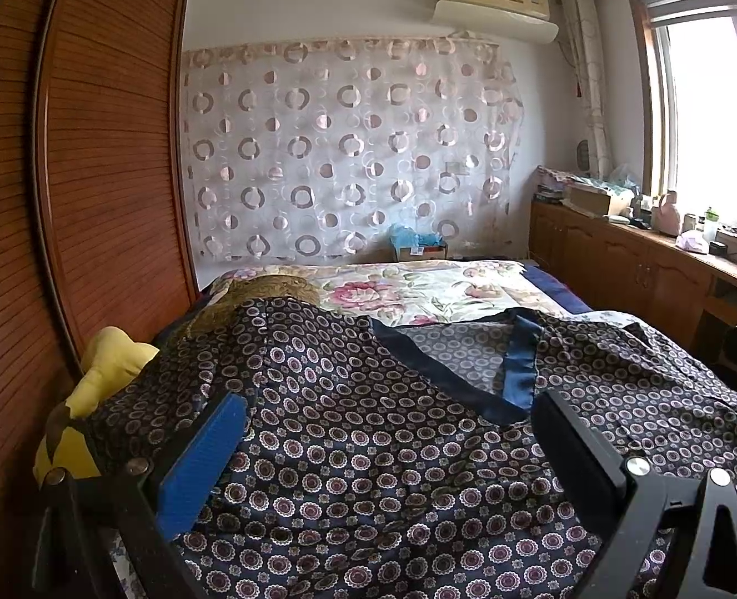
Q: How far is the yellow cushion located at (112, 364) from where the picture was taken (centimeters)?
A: Its depth is about 44.0 centimeters.
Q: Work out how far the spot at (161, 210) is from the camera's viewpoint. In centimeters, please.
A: Estimated at 99.1 centimeters.
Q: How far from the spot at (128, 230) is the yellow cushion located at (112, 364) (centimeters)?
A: I'd say 54.0 centimeters.
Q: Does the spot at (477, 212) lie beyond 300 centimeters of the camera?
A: no
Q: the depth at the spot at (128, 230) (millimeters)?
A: It's 795 millimeters away.
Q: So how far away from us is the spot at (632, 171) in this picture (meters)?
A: It's roughly 1.523 meters from the lens.
